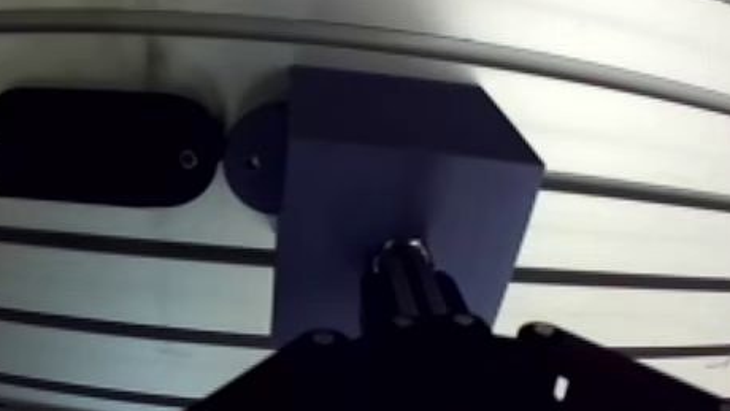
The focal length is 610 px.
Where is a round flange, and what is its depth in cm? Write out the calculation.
Position in the image: (253, 178)
Edge pixels: (252, 207), (258, 106)
Apparent size = √((258 - 252)² + (207 - 106)²) = 101 px
True size ≈ 4.0 cm
Distance from the camera = focal length · true size / apparent size = 610 · 4.0 / 101 = 24.2 cm
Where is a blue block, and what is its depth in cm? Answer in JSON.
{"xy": [397, 170], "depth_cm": 16.7}
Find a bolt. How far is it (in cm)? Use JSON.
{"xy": [408, 268], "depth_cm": 16.5}
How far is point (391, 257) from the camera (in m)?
0.172
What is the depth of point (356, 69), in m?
0.223
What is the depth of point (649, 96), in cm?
22.6
